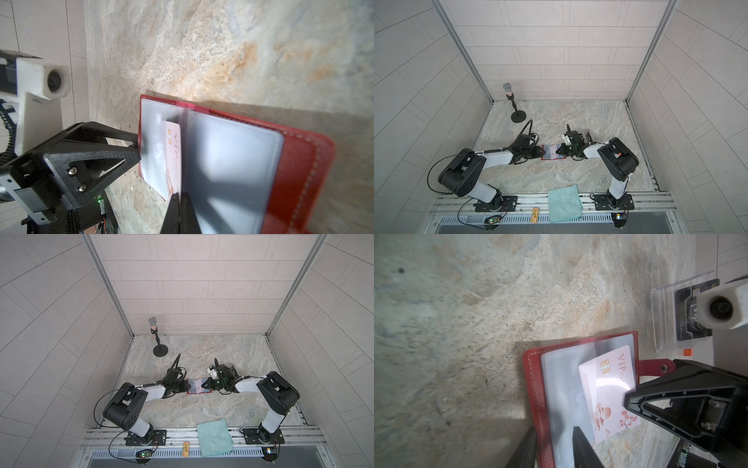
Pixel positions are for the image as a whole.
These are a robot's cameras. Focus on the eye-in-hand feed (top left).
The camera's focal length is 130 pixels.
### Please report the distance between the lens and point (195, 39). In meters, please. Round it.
0.10m

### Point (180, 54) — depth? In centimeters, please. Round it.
11cm

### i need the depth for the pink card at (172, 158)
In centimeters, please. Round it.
11cm

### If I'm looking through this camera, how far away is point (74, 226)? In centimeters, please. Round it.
33cm

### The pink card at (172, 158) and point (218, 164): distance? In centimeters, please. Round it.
4cm

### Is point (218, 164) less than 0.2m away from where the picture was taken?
yes

